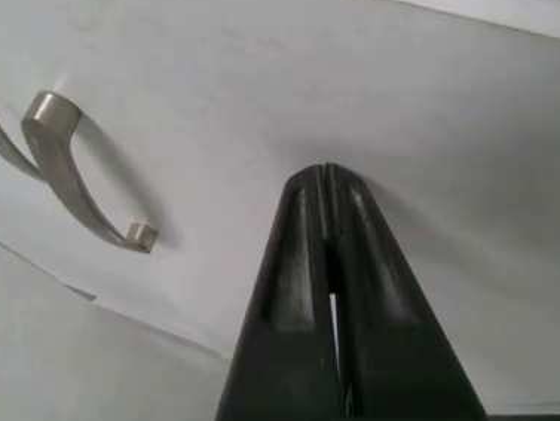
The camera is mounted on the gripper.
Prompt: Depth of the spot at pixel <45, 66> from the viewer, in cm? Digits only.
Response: 13.7

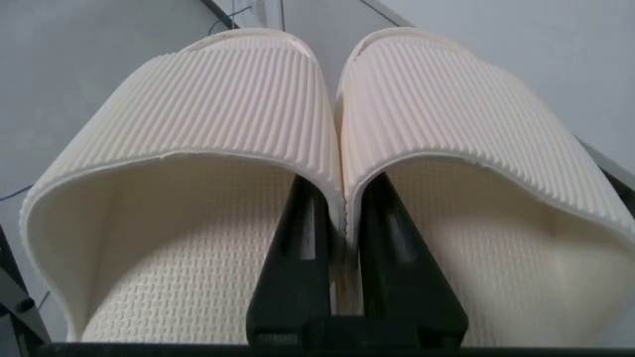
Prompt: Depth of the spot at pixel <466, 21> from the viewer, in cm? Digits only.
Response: 35.8

